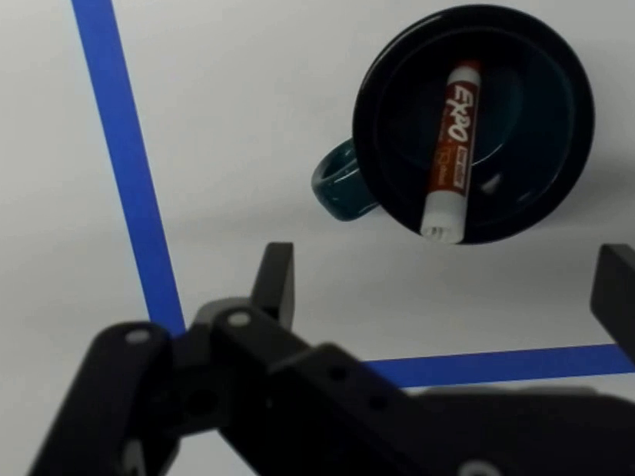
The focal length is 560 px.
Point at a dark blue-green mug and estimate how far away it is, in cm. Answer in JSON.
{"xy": [536, 115], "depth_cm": 28.1}
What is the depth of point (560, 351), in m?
0.380
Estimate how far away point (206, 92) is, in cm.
33.4
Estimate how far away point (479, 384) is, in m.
0.392
